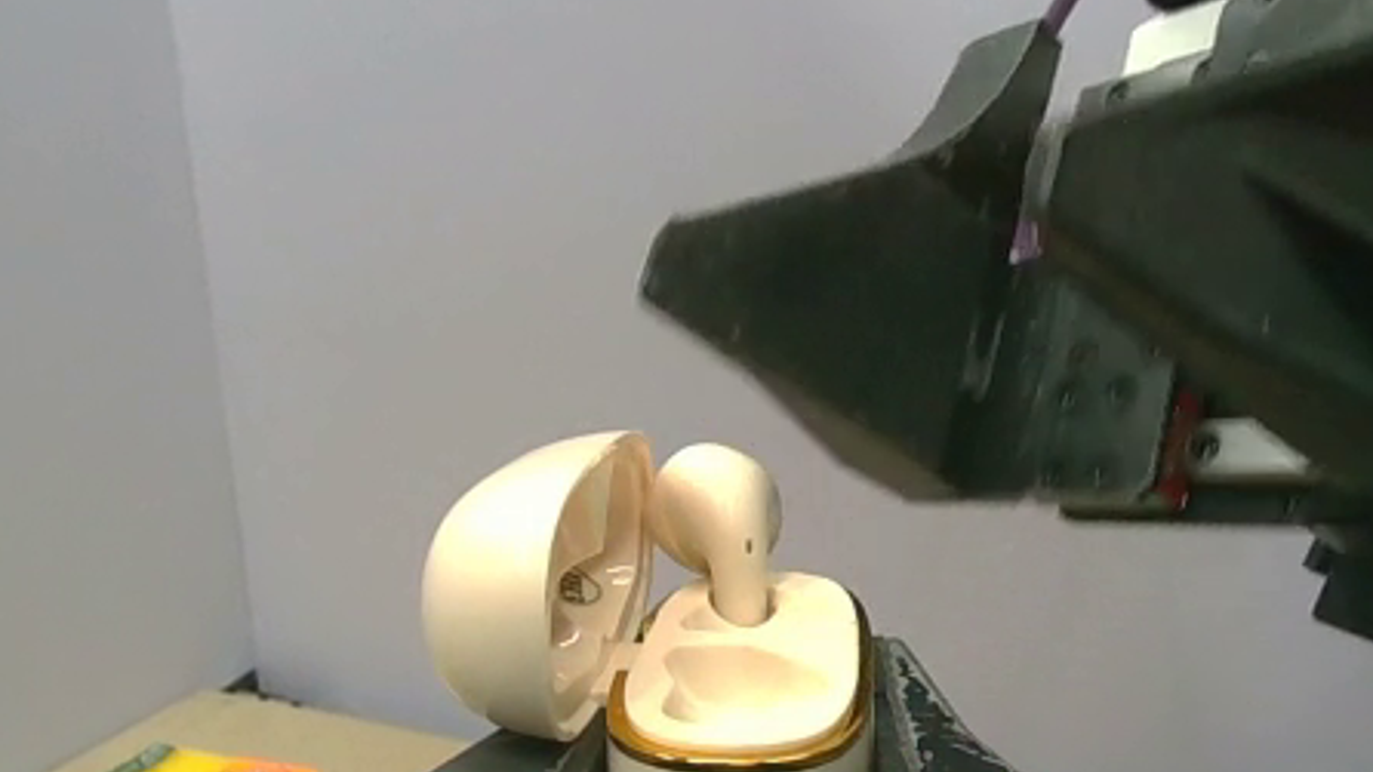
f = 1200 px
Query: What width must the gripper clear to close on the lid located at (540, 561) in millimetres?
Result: ~22 millimetres.
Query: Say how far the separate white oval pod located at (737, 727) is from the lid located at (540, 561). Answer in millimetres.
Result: ~23 millimetres.
